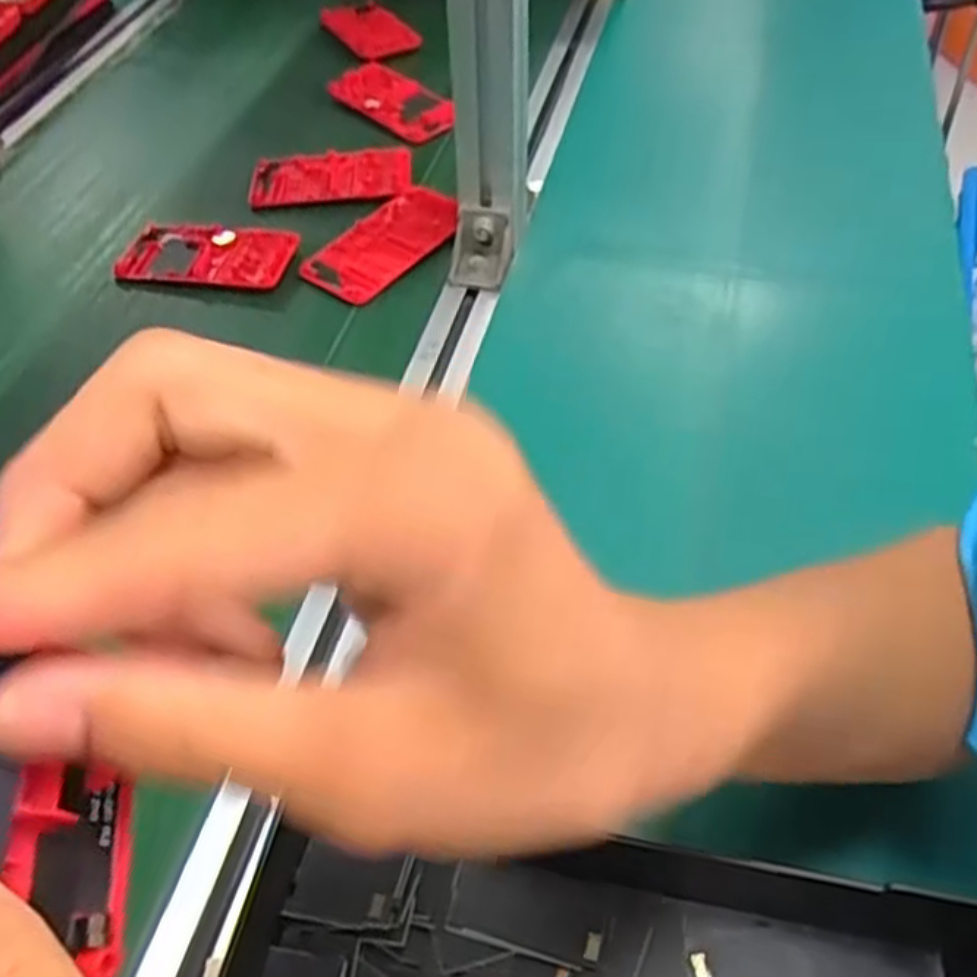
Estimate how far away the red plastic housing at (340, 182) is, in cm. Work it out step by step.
Edges: (250, 184), (412, 171)
Physical size ≈ 12.5 cm
Size in the image = √((412 − 250)² + (184 − 171)²) = 163 px
Focal length ≈ 920 px
Distance from the camera = focal length × physical size ÷ size in the image = 920 × 12.5 ÷ 163 = 70.6 cm
